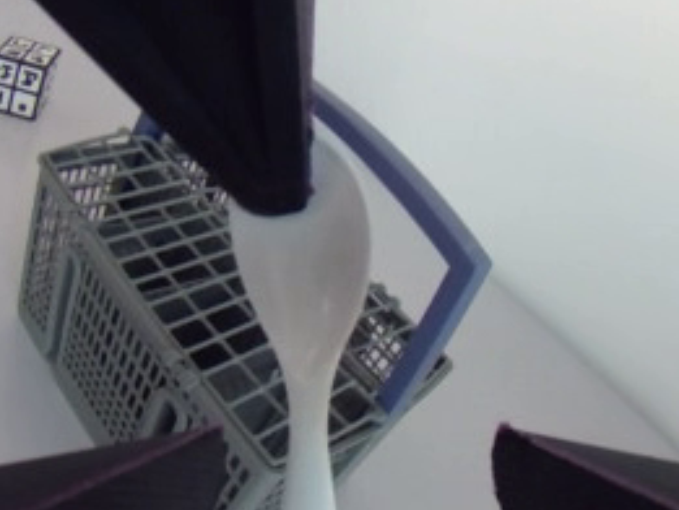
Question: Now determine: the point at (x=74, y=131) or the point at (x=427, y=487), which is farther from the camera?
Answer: point at (x=74, y=131)

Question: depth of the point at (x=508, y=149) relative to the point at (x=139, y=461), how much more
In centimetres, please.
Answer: 62.9

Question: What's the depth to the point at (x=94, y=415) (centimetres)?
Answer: 30.5

